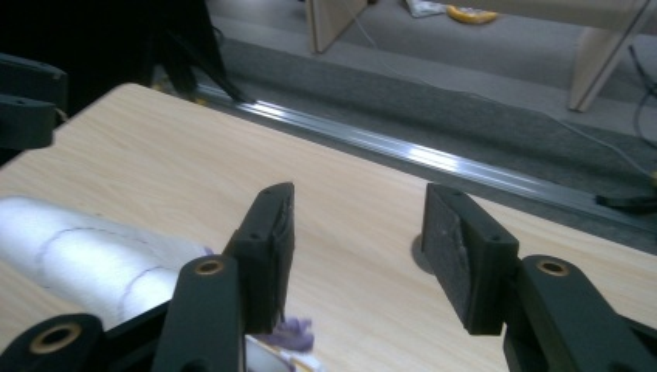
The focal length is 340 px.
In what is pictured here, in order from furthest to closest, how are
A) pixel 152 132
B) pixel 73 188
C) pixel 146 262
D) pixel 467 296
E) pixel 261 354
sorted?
pixel 152 132
pixel 73 188
pixel 146 262
pixel 261 354
pixel 467 296

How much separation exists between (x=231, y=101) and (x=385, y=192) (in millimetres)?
1286

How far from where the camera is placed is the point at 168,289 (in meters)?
0.120

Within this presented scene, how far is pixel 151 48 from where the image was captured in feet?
4.392

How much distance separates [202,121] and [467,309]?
47.2 cm

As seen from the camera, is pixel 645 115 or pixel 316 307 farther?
pixel 645 115

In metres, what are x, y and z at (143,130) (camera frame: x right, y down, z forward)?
(-0.263, -0.078, 0.477)

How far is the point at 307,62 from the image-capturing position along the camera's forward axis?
5.485 feet

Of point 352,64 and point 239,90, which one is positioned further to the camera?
point 352,64

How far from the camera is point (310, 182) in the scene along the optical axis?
40.0cm

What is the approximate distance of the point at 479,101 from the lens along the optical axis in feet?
4.614

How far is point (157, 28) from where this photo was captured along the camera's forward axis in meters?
1.316

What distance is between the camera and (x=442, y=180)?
1170mm

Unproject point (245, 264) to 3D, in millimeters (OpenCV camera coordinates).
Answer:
(-17, 16, 70)

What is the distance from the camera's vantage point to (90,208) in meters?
0.398

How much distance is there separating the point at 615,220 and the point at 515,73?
0.777 metres

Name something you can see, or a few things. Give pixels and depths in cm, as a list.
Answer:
- cloth [85,256]: 12.9 cm
- metal floor rail [433,158]: 122.6 cm

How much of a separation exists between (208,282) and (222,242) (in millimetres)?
312
